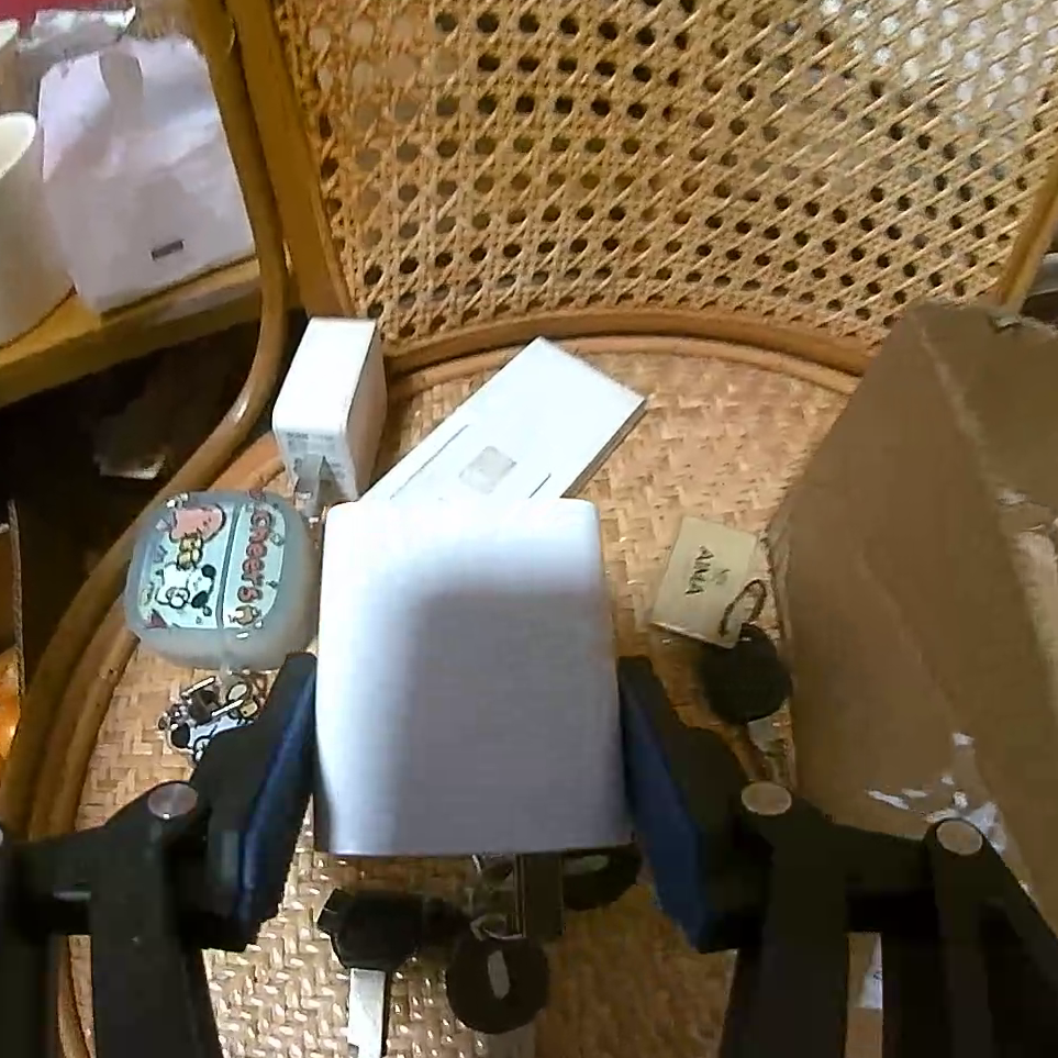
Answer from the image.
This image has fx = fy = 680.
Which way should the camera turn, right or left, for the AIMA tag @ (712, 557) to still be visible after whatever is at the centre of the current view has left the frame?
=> right
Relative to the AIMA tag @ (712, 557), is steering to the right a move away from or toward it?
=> toward
